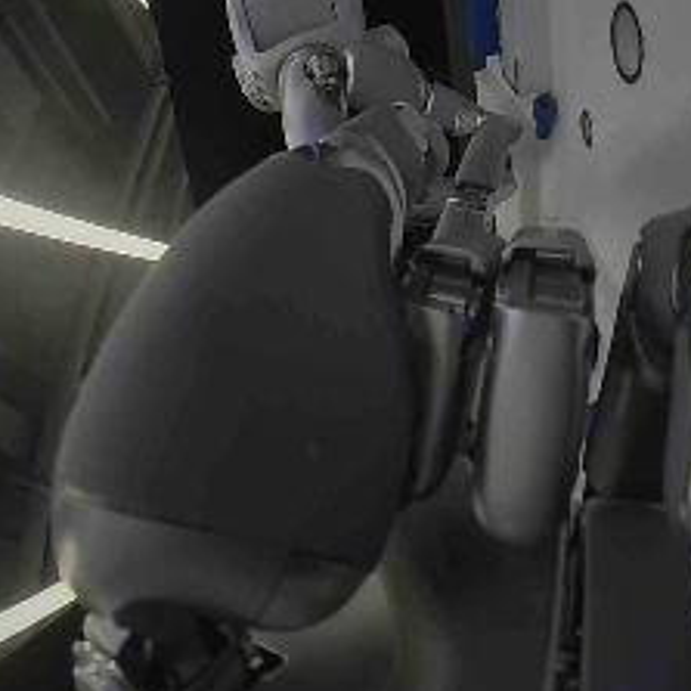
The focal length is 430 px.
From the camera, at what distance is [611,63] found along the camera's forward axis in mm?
110

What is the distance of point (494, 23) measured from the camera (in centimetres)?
23.4

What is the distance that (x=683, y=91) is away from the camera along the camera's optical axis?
7.7 cm

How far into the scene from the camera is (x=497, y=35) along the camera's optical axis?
0.239 m

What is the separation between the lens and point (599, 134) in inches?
5.30

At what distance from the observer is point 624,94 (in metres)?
0.108

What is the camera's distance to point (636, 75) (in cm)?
9.7

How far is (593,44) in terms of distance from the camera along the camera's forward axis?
0.120 meters

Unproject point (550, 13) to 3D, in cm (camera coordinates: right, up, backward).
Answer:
(10.6, 12.6, -16.4)

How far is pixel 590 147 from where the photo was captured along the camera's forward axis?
0.147 meters
